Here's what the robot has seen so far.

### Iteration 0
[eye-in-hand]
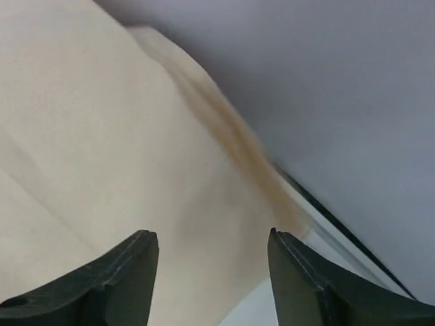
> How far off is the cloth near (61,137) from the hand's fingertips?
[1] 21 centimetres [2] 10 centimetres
1

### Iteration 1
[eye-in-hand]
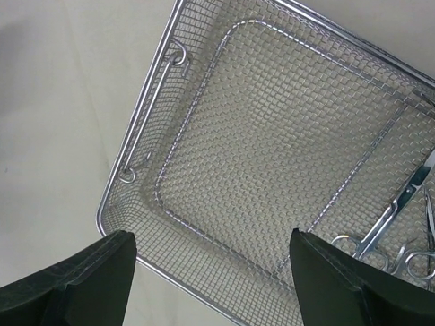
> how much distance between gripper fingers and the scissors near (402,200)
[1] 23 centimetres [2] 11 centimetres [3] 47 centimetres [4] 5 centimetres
1
